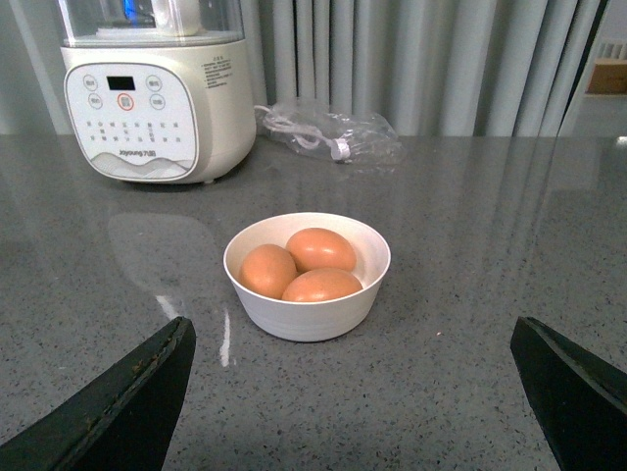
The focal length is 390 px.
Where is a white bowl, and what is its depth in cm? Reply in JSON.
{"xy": [325, 319], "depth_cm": 24.1}
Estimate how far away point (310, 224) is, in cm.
32.1
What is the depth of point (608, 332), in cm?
26.9
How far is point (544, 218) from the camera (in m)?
0.42
